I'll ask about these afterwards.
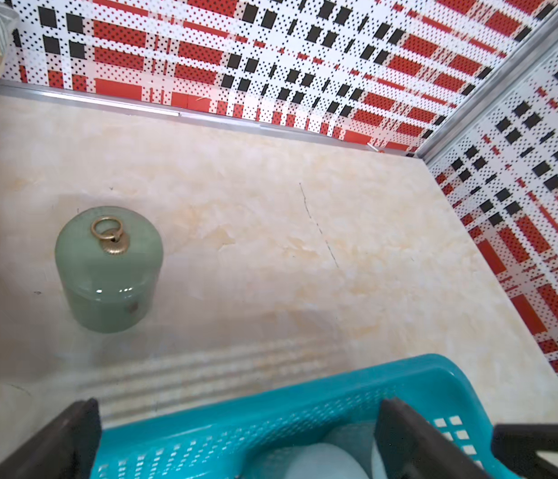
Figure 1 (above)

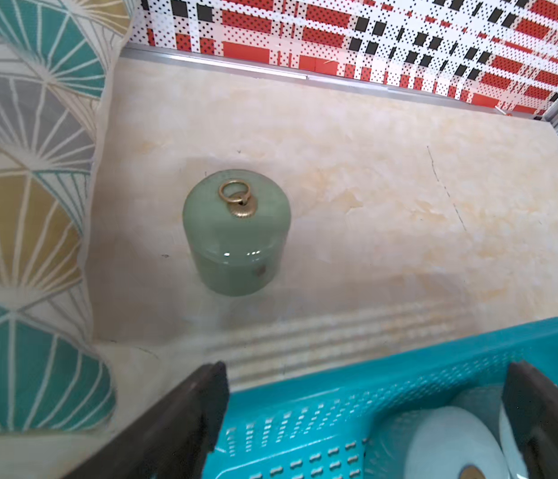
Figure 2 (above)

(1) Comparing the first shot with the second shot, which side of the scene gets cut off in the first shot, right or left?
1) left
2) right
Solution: 1
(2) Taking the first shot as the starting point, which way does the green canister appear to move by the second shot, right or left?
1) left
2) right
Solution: 2
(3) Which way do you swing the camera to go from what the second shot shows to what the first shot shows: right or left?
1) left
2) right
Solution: 2
